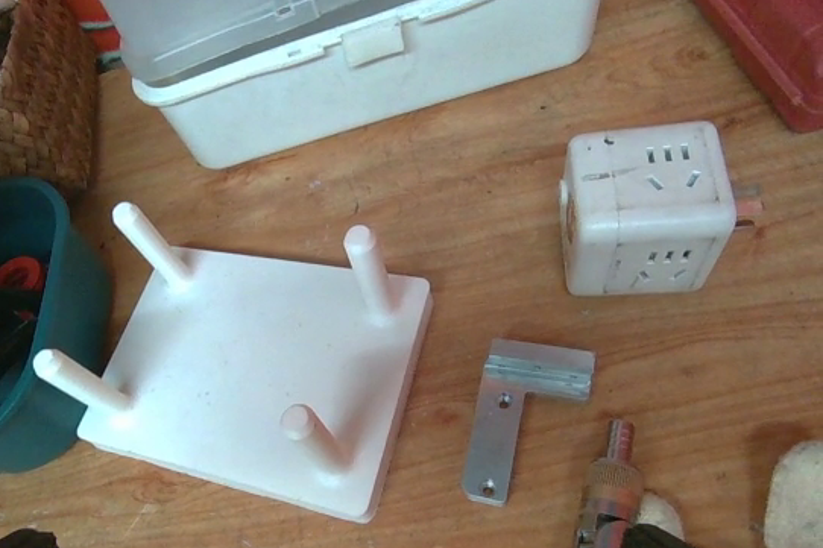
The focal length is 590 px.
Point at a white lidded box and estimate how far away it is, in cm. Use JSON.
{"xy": [351, 50], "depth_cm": 30.7}
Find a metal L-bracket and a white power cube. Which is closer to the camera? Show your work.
Metal L-bracket: pixel (510, 416), depth ~ 25.8 cm
White power cube: pixel (649, 204), depth ~ 23.2 cm
Compare the depths: 23.2 < 25.8
Closer: white power cube
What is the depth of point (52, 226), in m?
0.34
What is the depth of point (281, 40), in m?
0.30
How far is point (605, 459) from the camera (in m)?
0.23
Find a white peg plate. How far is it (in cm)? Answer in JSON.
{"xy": [248, 355], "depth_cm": 29.8}
